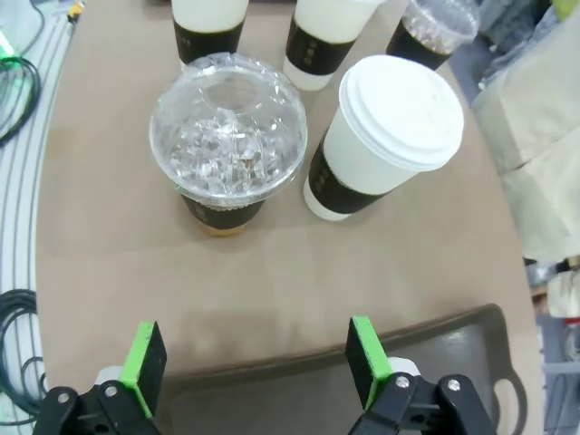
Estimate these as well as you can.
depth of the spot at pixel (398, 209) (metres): 0.358
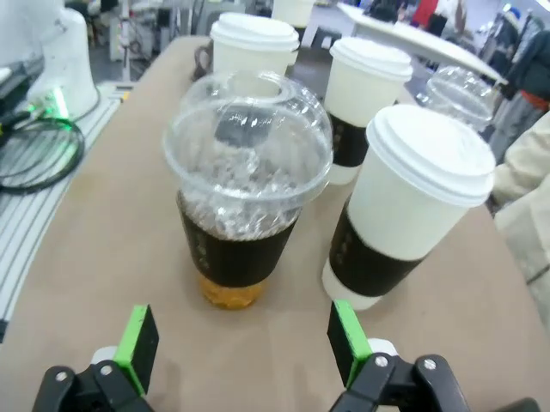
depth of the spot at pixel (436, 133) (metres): 0.167
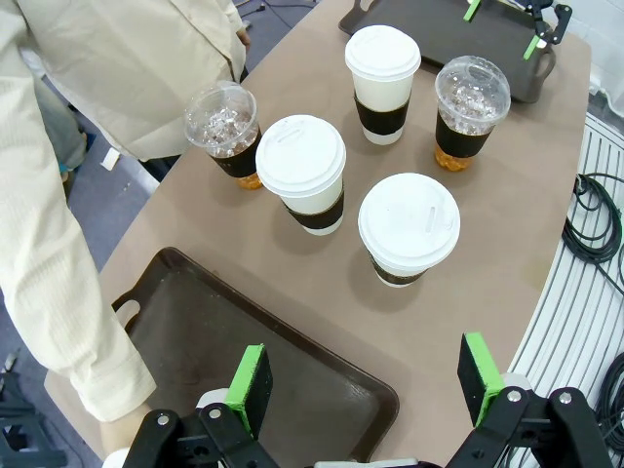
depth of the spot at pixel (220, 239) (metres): 0.502
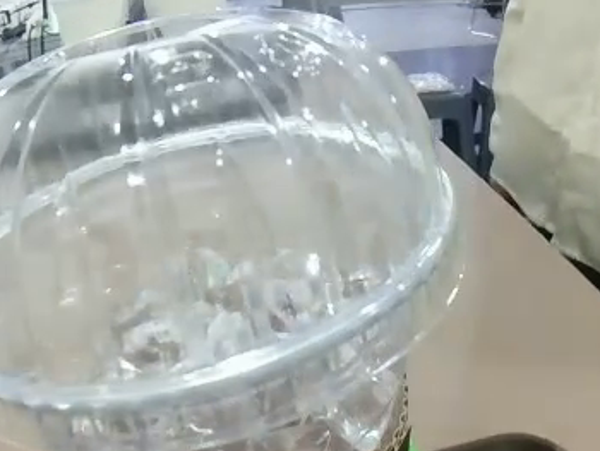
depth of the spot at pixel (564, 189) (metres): 0.499
